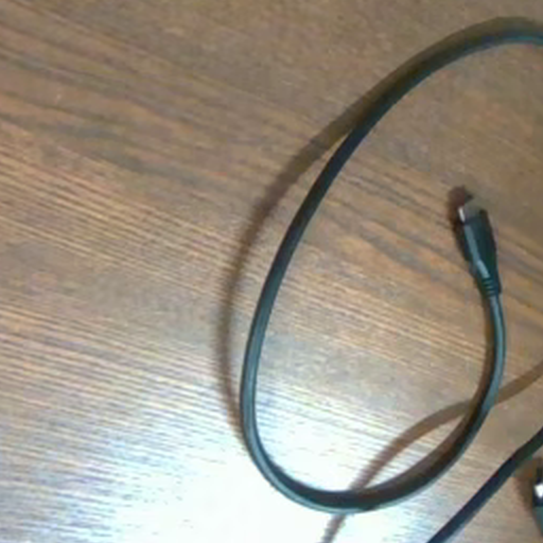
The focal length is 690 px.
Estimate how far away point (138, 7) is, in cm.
22.6
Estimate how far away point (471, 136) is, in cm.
29.8
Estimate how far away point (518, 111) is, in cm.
30.9
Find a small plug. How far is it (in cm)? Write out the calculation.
Position in the image: (471, 219)
Edge pixels: (464, 199), (494, 296)
Size in pixels = sqrt((494 - 464)^2 + (296 - 199)^2) = 102 px
Real size: about 4.6 cm
Distance = focal length * real size / size in pixels = 690 * 4.6 / 102 = 31.1 cm
